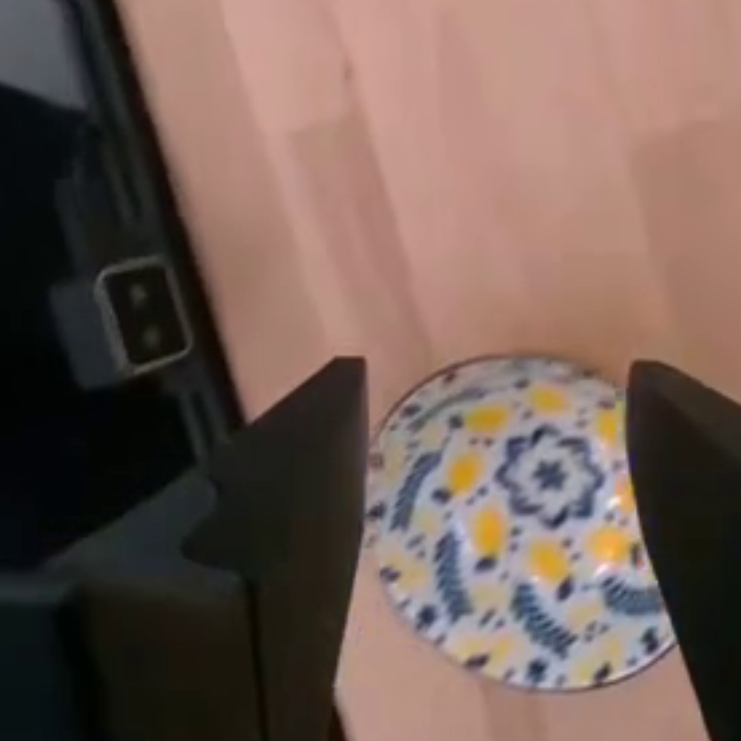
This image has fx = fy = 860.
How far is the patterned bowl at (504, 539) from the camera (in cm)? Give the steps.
Real size: about 12.9 cm
Edges: (470, 361), (539, 688)
Size in the image = sqrt((539 - 470)^2 + (688 - 361)^2) = 334 px
Depth = focal length * real size / size in the image = 860 * 12.9 / 334 = 33.2 cm
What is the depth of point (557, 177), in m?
0.327
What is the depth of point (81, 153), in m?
0.374
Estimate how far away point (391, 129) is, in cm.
34.6
